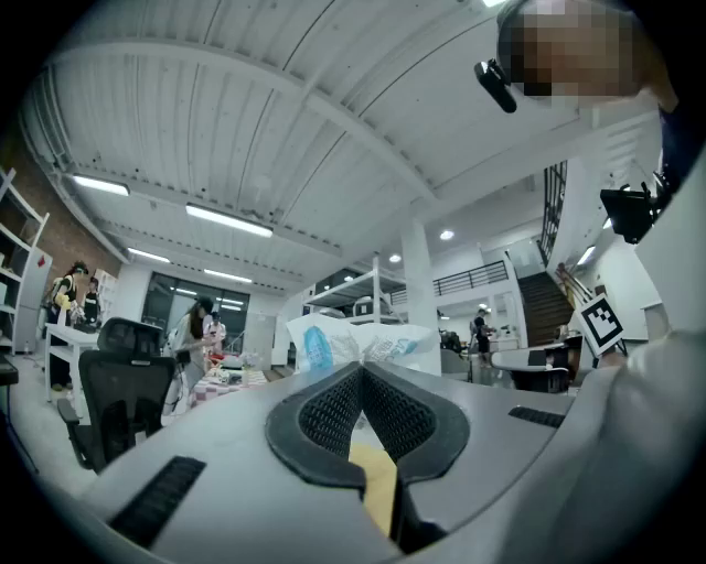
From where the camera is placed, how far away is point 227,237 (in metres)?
2.706

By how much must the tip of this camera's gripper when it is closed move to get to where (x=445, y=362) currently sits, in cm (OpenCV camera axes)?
(95.5, 86.2, 150.6)

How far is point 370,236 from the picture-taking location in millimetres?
2687

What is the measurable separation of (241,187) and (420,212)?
7.637ft

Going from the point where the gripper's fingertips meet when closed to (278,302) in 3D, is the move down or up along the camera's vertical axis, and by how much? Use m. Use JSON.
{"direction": "down", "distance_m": 0.668}

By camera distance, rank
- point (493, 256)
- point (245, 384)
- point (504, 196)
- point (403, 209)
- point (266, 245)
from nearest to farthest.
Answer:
point (245, 384)
point (403, 209)
point (266, 245)
point (504, 196)
point (493, 256)

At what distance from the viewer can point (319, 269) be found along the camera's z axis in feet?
12.989

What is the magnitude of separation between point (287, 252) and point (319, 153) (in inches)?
90.58

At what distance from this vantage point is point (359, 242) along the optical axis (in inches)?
113.59

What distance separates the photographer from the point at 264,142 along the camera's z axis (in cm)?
124.7

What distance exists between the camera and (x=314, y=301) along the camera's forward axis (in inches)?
108.78

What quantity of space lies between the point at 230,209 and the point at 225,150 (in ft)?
3.327

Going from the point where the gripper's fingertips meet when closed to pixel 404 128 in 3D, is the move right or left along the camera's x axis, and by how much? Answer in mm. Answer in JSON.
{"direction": "right", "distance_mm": 411}

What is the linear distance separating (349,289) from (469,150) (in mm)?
2124

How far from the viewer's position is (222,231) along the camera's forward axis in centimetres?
252.0

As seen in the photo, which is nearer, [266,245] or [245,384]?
[245,384]

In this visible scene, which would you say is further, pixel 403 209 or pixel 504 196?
pixel 504 196

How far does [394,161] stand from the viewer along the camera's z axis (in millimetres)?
1330

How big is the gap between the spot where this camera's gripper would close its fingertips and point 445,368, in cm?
200.1

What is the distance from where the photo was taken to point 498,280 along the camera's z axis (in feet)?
18.084

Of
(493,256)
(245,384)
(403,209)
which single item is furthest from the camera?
(493,256)

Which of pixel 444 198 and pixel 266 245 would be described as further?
pixel 266 245

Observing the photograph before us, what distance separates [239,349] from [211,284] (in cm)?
212.3

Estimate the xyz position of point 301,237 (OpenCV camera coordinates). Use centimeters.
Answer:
(-96.1, -74.0, 271.9)

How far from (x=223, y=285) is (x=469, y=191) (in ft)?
19.823

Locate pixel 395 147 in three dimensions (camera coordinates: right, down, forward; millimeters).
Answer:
(366, -1313, 1359)

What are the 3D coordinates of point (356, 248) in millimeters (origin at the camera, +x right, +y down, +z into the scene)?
(-20, -572, 2923)
